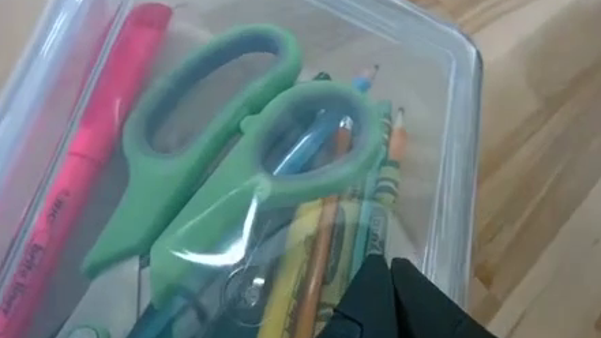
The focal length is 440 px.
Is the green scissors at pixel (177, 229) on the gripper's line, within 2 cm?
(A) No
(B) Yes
A
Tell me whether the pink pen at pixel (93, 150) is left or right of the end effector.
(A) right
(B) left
B
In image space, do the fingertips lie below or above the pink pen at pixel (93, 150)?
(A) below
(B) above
A
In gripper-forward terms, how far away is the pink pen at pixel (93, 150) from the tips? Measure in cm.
1.4 cm
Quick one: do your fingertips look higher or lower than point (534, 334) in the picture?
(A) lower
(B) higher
B
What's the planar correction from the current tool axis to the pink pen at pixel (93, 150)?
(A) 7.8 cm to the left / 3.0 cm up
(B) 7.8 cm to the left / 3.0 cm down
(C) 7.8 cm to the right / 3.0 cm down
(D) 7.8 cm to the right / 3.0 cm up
A
